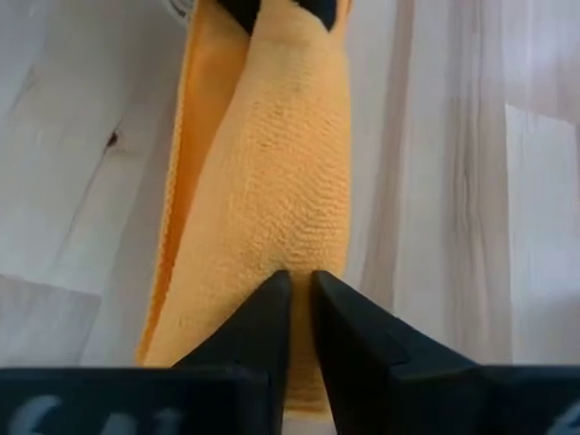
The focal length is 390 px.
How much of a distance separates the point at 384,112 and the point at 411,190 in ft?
0.12

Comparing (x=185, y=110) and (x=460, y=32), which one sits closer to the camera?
(x=185, y=110)

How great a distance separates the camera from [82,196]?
0.14m

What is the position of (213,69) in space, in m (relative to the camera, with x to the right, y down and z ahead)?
(-0.028, -0.054, 0.142)

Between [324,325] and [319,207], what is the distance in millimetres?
38

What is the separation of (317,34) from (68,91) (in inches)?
3.81

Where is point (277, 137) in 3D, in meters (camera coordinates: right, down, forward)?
(-0.004, -0.024, 0.118)

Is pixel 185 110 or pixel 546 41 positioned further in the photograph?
pixel 546 41

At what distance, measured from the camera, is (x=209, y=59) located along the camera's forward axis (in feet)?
0.47

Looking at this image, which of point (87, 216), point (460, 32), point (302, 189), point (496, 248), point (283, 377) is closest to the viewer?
point (283, 377)

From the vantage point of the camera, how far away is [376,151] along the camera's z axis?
178 mm

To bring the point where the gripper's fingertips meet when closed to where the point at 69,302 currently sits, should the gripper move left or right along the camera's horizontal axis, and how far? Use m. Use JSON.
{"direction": "left", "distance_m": 0.077}

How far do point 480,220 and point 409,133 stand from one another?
0.166 feet

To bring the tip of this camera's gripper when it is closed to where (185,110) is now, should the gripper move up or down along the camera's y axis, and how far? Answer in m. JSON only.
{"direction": "up", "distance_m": 0.058}

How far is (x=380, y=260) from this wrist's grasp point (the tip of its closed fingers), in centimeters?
6.6

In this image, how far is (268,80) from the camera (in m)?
0.12

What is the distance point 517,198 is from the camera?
0.19m

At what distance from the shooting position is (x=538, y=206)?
0.19m

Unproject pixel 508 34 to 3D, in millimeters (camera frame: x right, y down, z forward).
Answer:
(116, -98, 218)

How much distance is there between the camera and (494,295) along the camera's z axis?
17.4cm

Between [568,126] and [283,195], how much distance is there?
177mm

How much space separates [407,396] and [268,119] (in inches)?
3.52

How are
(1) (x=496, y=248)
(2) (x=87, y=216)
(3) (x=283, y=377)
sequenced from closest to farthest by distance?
(3) (x=283, y=377)
(2) (x=87, y=216)
(1) (x=496, y=248)

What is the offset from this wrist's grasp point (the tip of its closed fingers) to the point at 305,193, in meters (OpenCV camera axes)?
(0.003, -0.027, 0.005)

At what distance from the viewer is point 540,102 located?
0.21m

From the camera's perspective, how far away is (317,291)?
9.7 centimetres

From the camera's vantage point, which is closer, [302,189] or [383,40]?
[302,189]
